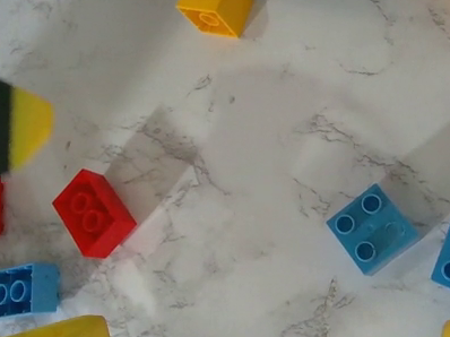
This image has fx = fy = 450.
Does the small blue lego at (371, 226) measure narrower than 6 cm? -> yes
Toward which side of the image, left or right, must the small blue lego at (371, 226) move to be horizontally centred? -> left
